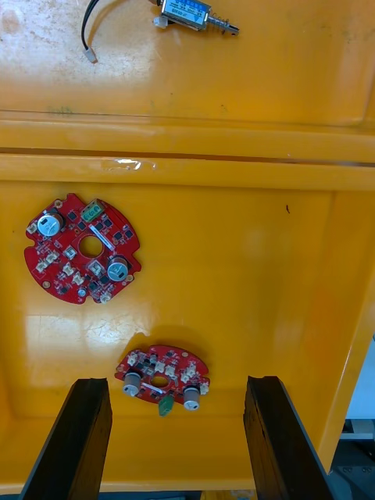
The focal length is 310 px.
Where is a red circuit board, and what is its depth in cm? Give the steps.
Pixel: (120, 237)
Edges: (46, 208), (117, 292)
Size in pixels = sqrt((117 - 46)**2 + (292 - 208)**2) = 110 px
Physical size ~ 9.2 cm
Depth = focal length * physical size / size in pixels = 310 * 9.2 / 110 = 25.9 cm
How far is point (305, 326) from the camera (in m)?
0.302
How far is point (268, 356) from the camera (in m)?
0.318
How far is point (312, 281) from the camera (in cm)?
28.5
